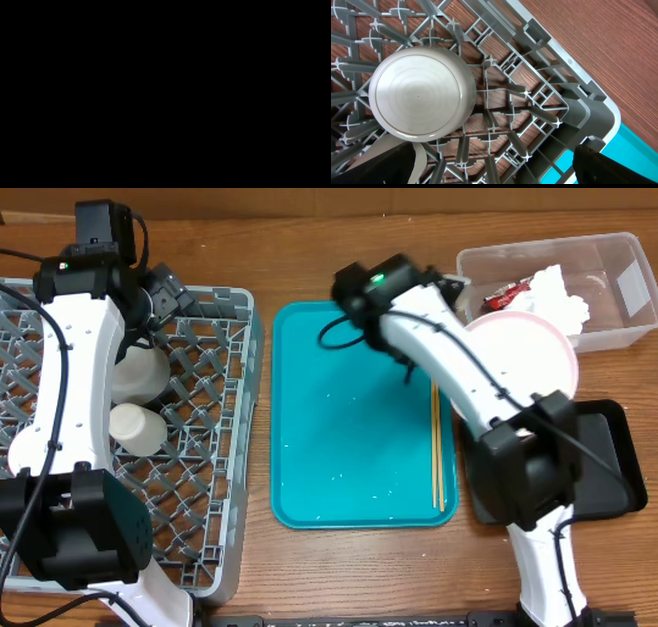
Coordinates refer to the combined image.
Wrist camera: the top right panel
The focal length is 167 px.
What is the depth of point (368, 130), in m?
0.19
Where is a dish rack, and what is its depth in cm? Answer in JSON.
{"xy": [550, 117], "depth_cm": 20.0}
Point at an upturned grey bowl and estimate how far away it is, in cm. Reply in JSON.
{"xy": [420, 92], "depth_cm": 16.5}
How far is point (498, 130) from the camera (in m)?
0.27
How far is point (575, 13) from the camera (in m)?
0.28
